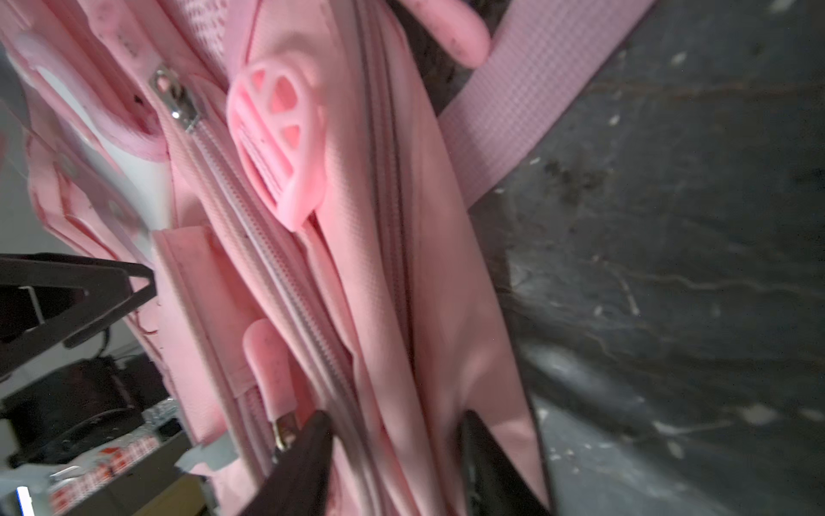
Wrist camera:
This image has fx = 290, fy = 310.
If the metal zip slider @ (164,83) were removed, would the number of items to the left of the gripper, from the camera's view, go down?
yes

Suppose a robot must pull the metal zip slider, not push it, so it ends up further off-centre in the image. Which side of the metal zip slider should the gripper hold, left or right?
left

